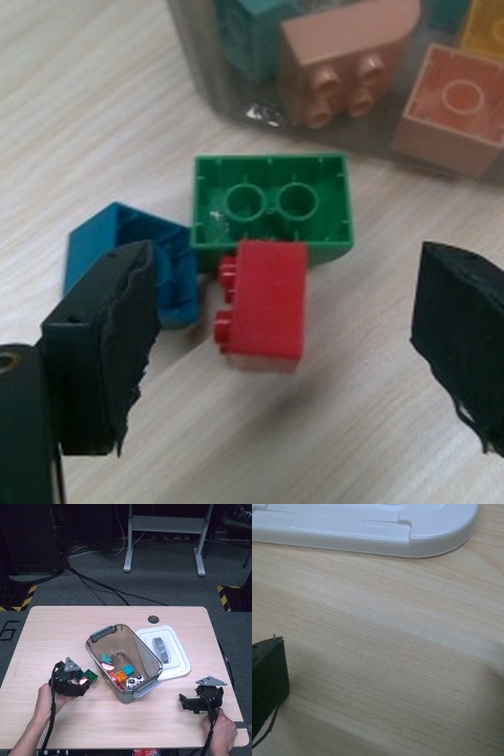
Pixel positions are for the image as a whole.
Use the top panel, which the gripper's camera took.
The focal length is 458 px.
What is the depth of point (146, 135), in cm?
18.1
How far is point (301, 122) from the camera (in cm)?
16.5
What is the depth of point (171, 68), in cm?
19.3
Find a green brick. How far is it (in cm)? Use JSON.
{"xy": [272, 198], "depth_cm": 14.9}
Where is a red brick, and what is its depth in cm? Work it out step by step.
Pixel: (261, 305)
Opposite edges: (228, 303), (306, 308)
Apparent size = √((306 - 228)² + (308 - 303)²) = 78 px
True size ≈ 2.0 cm
Distance from the camera = focal length · true size / apparent size = 458 · 2.0 / 78 = 11.7 cm
